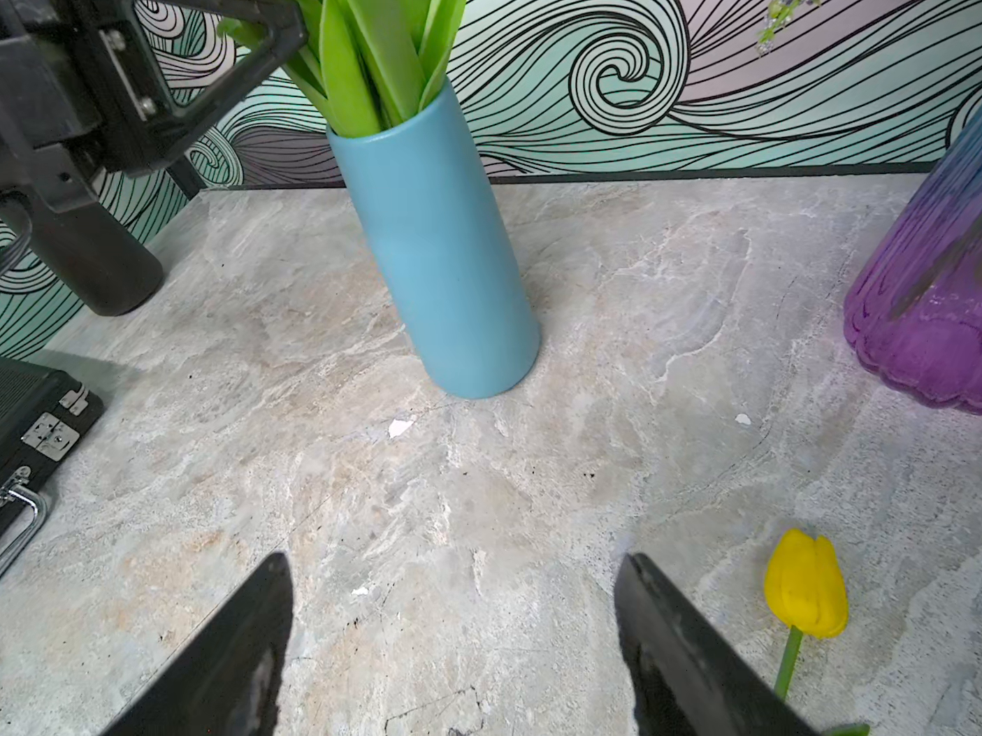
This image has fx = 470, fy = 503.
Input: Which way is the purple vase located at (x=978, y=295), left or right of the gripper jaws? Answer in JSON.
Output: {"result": "right"}
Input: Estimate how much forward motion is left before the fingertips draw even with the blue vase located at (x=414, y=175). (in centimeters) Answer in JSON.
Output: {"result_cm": 19.8}
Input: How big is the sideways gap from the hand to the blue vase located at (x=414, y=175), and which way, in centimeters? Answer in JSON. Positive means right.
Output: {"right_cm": -2.0}
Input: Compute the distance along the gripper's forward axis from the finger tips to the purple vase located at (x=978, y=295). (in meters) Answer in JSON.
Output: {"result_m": 0.160}
